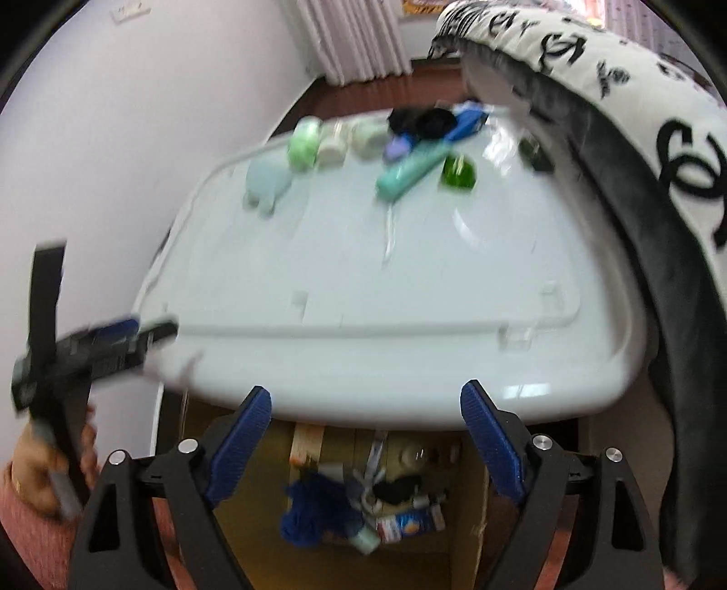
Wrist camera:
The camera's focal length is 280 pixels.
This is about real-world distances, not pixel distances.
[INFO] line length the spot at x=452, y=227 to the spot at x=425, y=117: 16.0 centimeters
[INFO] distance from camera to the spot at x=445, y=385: 18.7 centimeters
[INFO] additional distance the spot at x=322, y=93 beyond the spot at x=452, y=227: 118.1 centimeters
